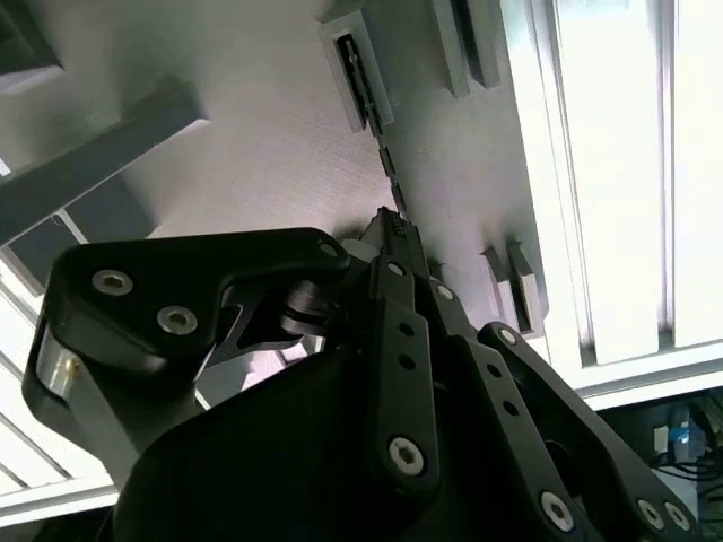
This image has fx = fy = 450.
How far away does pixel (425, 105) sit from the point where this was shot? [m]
0.168m
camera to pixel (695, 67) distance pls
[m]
0.163m
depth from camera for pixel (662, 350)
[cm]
23.5cm
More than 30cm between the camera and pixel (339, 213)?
No
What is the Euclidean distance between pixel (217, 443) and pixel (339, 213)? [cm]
14.0cm
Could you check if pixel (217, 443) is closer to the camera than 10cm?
Yes
